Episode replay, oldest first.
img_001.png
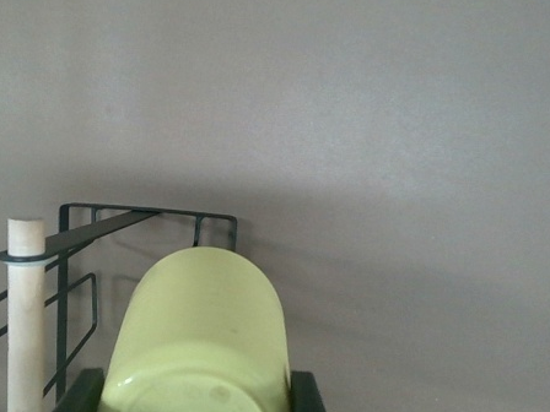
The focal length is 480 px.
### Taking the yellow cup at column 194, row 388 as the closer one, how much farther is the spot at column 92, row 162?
8.6 in

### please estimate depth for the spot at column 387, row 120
13.2 in

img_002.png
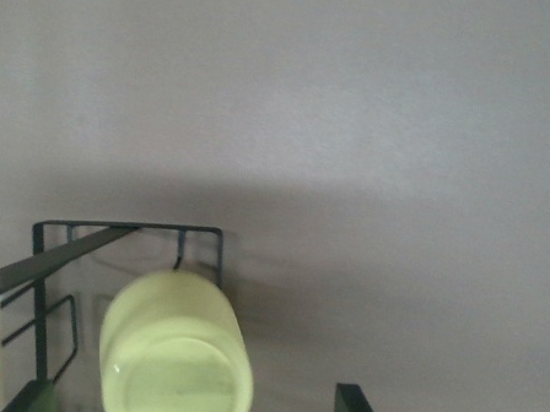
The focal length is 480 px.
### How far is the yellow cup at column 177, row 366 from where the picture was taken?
7.3 in

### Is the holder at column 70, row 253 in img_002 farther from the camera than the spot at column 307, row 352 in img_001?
nope

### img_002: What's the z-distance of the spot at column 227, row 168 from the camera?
12.5 in

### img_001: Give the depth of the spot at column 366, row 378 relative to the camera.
13.9 in

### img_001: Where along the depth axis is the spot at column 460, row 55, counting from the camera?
13.0 in

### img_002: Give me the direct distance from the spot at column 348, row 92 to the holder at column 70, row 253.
7.7 in

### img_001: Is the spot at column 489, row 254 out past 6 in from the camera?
yep

